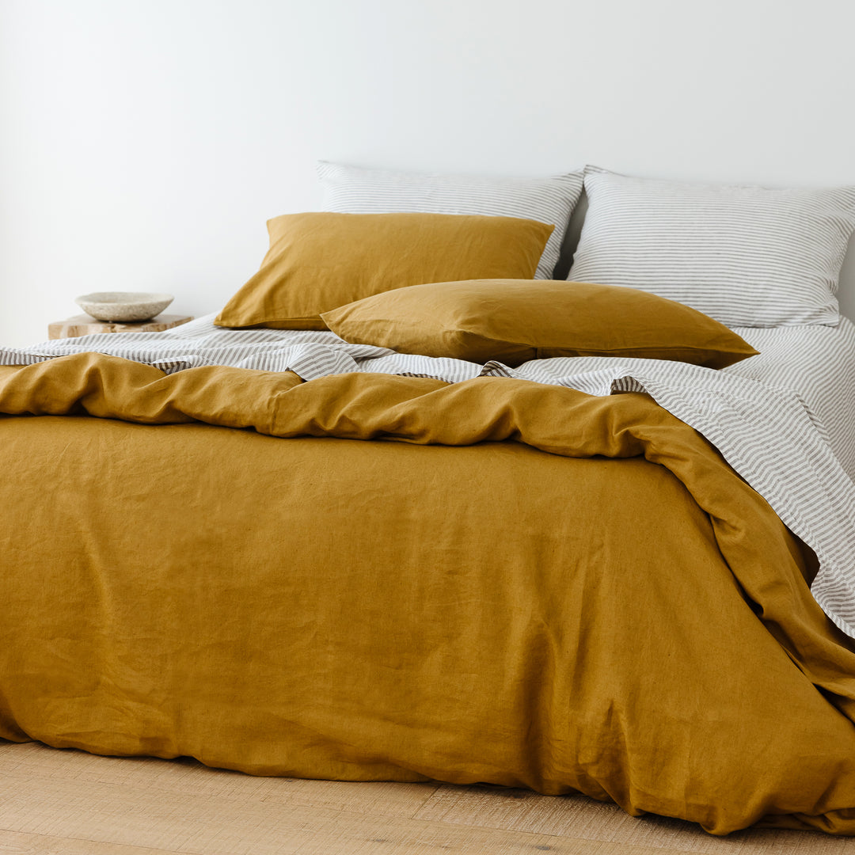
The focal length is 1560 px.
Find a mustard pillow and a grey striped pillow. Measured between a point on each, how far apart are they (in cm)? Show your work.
Mustard pillow: pixel (534, 323), depth: about 276.3 cm
Grey striped pillow: pixel (454, 196), depth: about 361.2 cm
Offset across the image: about 37.2 cm
Depth offset = 361.2 - 276.3 = 84.9 cm
Total distance = sqrt(offset across the image^2 + depth offset^2) = sqrt(37.2^2 + 84.9^2) = 92.7 cm
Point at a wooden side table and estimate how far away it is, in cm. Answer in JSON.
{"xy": [113, 327], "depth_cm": 375.9}
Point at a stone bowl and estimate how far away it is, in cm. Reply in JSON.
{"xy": [123, 305], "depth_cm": 378.0}
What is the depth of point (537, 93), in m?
3.737
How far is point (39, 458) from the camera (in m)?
2.474
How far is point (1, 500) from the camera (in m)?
2.469
